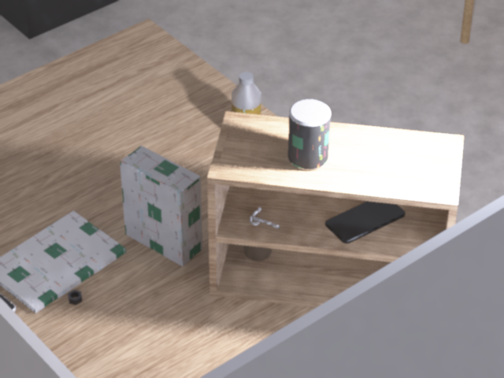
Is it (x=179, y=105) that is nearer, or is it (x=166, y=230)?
(x=166, y=230)

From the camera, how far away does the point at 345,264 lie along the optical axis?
288.2 cm

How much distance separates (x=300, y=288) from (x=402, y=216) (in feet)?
0.80

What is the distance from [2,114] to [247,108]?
1.838ft

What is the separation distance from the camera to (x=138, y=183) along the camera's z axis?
2.84m

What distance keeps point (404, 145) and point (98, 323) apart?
66.7 centimetres

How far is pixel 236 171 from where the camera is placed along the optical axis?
2.65m

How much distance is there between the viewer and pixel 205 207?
9.930 feet

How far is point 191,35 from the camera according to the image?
14.871 ft

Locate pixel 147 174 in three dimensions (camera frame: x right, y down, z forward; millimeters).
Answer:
(-199, -28, 2808)

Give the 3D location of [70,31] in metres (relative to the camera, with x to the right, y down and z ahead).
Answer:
(-0.562, -0.489, 4.550)

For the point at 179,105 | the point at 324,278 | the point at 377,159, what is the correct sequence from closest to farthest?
the point at 377,159 → the point at 324,278 → the point at 179,105

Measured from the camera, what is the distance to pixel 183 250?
2.87m

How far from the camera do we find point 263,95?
169.65 inches

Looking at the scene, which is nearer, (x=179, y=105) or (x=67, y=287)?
(x=67, y=287)

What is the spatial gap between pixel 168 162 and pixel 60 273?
30.4 cm

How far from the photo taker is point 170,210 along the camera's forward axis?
9.246ft
